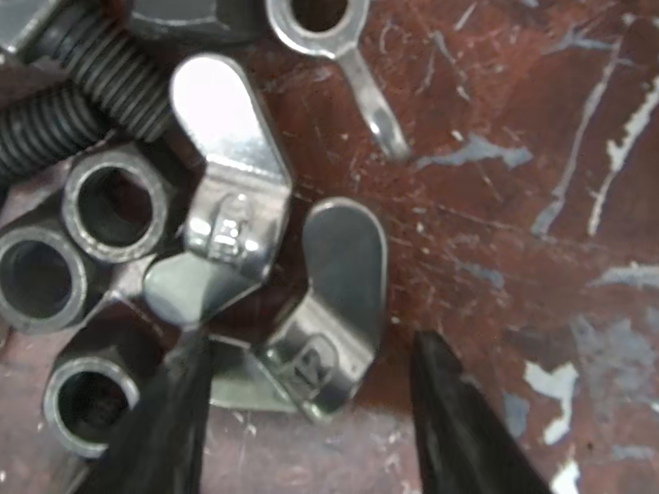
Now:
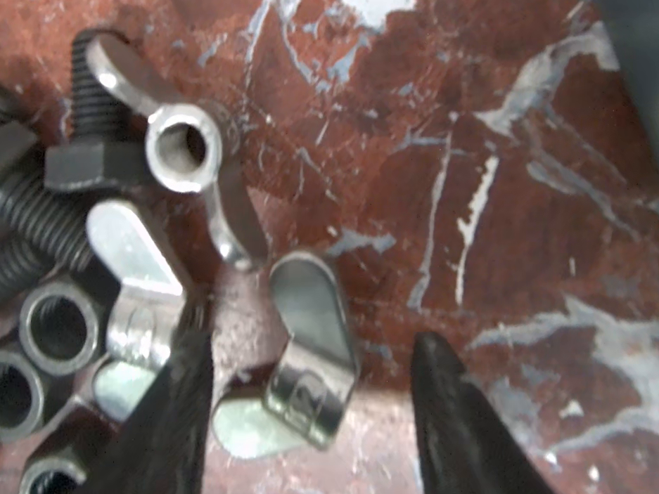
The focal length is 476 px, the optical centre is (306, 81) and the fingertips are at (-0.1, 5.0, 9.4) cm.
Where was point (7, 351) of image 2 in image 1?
[42, 227]
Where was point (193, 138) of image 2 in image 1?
out of view
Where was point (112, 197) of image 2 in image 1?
[212, 51]
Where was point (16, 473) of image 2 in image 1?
[32, 369]
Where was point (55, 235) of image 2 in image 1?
[124, 91]
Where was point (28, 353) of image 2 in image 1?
[72, 232]
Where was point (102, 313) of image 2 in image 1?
[175, 195]
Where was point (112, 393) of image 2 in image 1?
[166, 291]
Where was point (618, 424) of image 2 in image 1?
out of view
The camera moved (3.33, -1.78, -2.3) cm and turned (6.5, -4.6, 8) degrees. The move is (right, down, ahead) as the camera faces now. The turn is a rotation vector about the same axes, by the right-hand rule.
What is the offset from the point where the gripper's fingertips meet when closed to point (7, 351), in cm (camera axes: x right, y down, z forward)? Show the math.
Match in image 1: (42, 227)
Lens distortion: small
Corrected for the turn = (42, 227) rotated by (-6.5, 4.6, -8) degrees = (106, 315)
Disparity in x = 106 - 7 = 99 px
Pixels from centre = 106 - 306 = -200 px
Depth = (focal length × move right - pixels from centre × move ahead) / disparity = (476 × 3.33 - (-200) × (-2.3)) / 99 = (1585.08 - 460) / 99 = 1125.08 / 99 = 11.4 cm
Right of the camera ≈ -7.2 cm
Down from the camera ≈ 6.1 cm
Offset = (right, down, depth) - fingertips = (-7.2, 6.1, 11.4) - (-0.1, 5.0, 9.4) = (-7.1, 1.1, 2.0) cm
Between the fingers? no
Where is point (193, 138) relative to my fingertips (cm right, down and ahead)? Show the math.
Match in image 1: out of view, so can't triangulate
Depth by eye ≈ 11.0 cm
Right of the camera = (x - centre x) × depth / focal length = (193 - 306) × 11.0 / 476 = -2.6 cm
Down from the camera = (y - centre y) × depth / focal length = (138 - 81) × 11.0 / 476 = 1.3 cm
Offset = (right, down, depth) - fingertips = (-2.6, 1.3, 11.0) - (-0.1, 5.0, 9.4) = (-2.5, -3.7, 1.6) cm
Between the fingers? no
